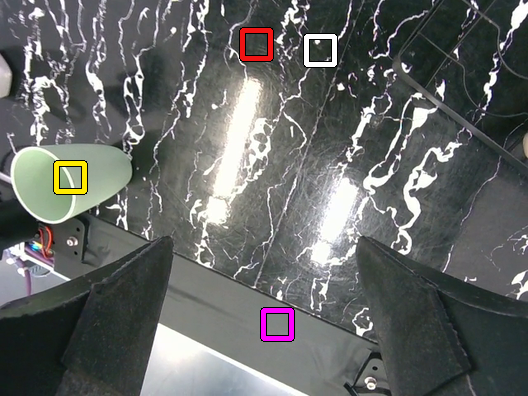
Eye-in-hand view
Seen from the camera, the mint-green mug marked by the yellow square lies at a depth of 30.5 cm.
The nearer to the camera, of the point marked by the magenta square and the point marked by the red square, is the point marked by the red square.
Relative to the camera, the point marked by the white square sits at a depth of 31.3 cm.
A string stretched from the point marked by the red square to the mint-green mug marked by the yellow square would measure 22.4 cm.
